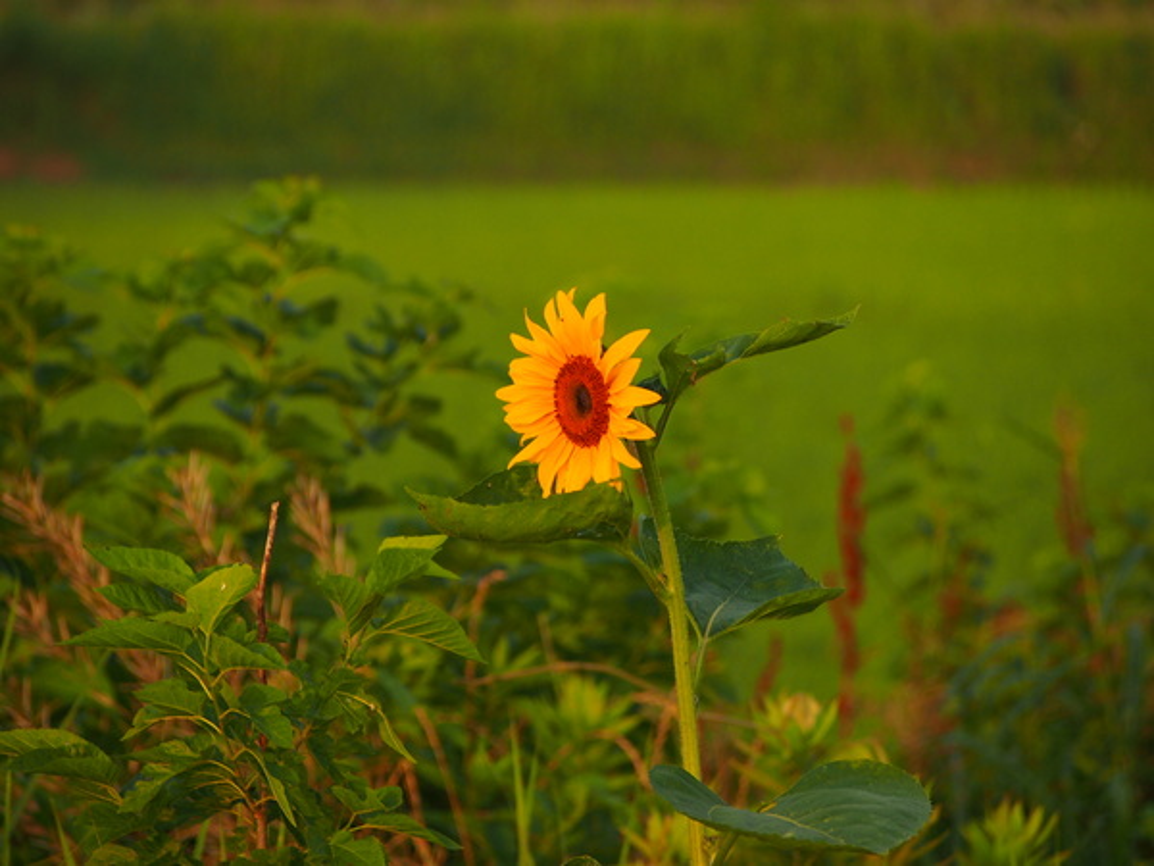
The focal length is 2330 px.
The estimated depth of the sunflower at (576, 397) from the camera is 1.23 metres.
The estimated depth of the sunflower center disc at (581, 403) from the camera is 1.23 metres.
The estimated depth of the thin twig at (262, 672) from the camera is 1.32 metres.
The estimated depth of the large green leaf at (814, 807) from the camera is 1.20 metres.
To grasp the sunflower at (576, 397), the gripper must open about 0.11 metres.
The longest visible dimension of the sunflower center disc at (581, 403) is 0.05 metres.
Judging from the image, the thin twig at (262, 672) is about 0.19 metres long.
